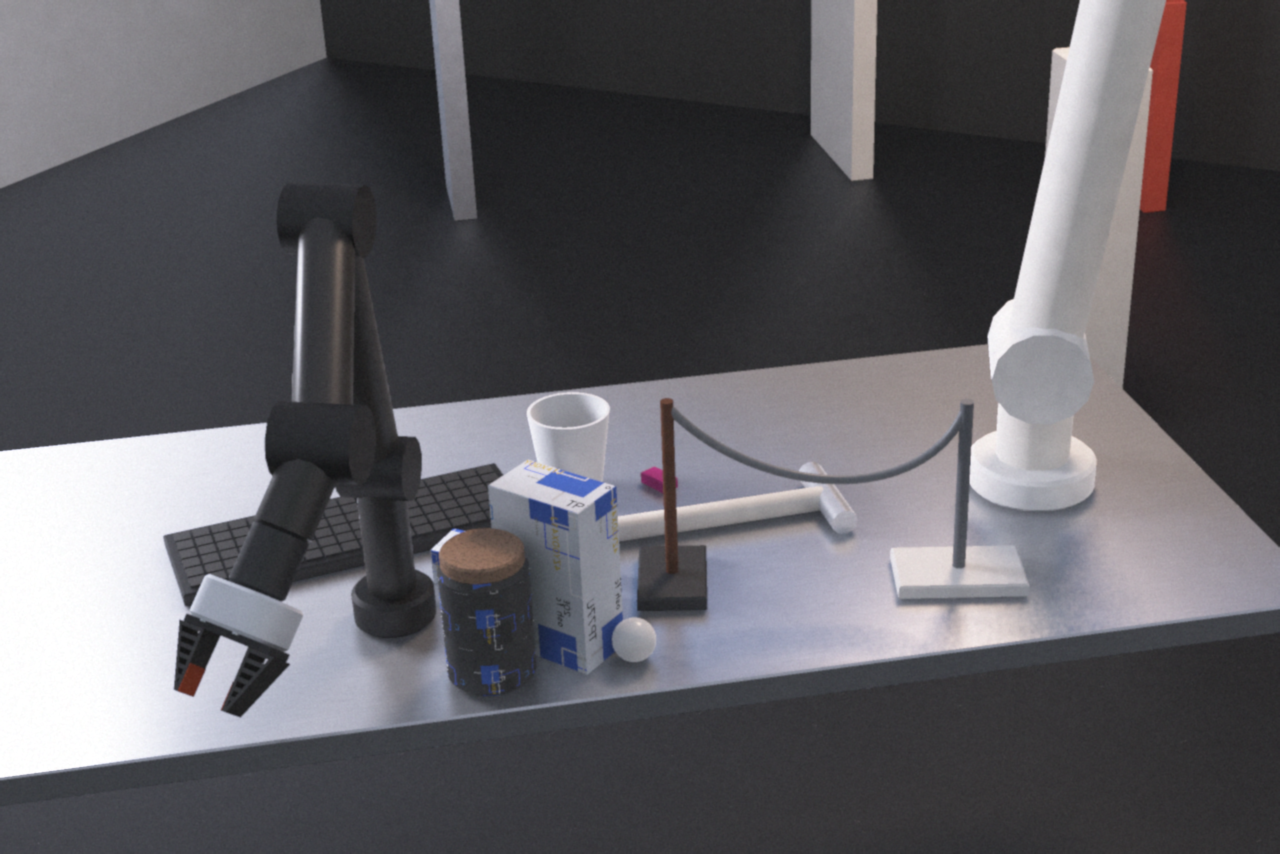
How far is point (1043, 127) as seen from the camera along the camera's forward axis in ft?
15.712

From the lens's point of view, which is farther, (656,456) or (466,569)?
(656,456)

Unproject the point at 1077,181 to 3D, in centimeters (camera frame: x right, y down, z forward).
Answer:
(41.4, -23.3, 167.2)

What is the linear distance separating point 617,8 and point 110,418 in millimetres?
2388

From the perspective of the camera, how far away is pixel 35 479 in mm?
1955

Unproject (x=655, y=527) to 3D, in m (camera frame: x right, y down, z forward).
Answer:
(0.016, 0.101, 1.778)

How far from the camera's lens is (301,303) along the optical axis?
1.367 meters

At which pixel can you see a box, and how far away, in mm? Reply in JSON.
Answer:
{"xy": [565, 558], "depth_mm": 1534}

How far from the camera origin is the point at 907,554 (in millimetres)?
1715

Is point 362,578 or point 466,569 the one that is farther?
point 362,578

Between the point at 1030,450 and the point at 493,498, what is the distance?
585 mm

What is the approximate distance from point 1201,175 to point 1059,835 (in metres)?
2.687

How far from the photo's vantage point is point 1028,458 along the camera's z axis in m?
1.810

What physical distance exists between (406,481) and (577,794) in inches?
36.57

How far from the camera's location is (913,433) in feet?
6.480

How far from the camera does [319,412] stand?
1283mm

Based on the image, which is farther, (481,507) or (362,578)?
(481,507)

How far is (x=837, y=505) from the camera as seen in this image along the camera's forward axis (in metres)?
1.783

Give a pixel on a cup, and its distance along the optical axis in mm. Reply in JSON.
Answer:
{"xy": [571, 432], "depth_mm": 1801}
